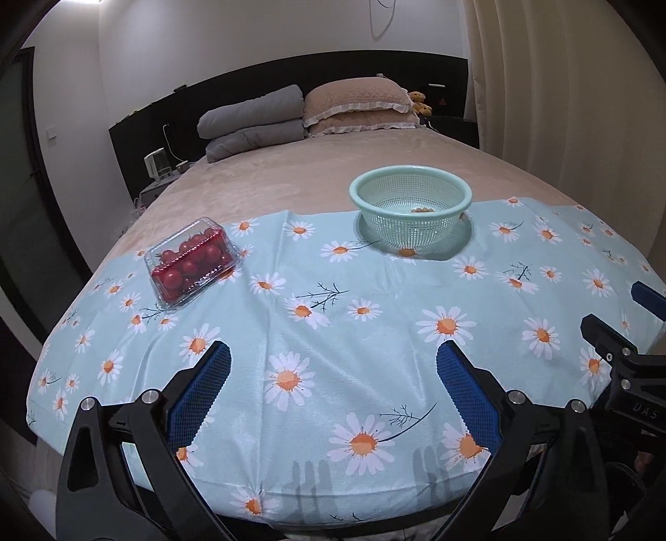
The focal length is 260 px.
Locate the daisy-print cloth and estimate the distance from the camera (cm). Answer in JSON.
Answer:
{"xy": [358, 333], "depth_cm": 28.0}

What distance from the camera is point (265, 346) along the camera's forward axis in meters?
0.274

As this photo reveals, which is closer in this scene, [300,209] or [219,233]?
[219,233]

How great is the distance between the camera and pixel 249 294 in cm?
34.5

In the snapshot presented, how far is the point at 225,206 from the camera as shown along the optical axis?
63.4cm

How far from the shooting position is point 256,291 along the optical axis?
347 mm

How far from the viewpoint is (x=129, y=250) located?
551mm

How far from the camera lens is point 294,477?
0.171m

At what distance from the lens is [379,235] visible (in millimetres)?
413

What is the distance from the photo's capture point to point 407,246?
39.8cm

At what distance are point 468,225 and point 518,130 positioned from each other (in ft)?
4.291

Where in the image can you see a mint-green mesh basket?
(411, 207)

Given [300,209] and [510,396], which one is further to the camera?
[300,209]

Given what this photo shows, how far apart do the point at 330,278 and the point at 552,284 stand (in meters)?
0.338

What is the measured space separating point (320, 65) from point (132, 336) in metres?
1.852

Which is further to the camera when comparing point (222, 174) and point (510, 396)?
point (222, 174)

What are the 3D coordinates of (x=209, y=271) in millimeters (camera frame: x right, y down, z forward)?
(-199, 1, 385)

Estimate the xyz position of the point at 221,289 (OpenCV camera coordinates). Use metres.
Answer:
(-0.170, 0.028, 0.368)

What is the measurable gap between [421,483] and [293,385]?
157mm
